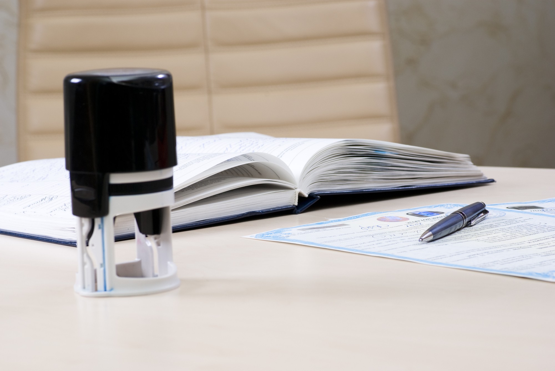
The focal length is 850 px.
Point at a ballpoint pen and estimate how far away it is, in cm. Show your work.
Position in the image: (455, 221)
Opposite edges: (418, 239), (485, 206)
Span in the image = √((485 − 418)² + (239 − 206)²) = 75 px
Physical span ≈ 4.6 cm
Depth = focal length × physical span / span in the image = 850 × 4.6 / 75 = 52.1 cm
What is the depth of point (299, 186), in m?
0.627
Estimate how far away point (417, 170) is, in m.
0.705
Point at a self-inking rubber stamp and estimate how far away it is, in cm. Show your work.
Position in the image: (120, 177)
Opposite edges: (117, 70), (125, 293)
Span in the image = √((125 − 117)² + (293 − 70)²) = 223 px
Physical span ≈ 11.0 cm
Depth = focal length × physical span / span in the image = 850 × 11.0 / 223 = 41.9 cm
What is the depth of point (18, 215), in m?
0.558
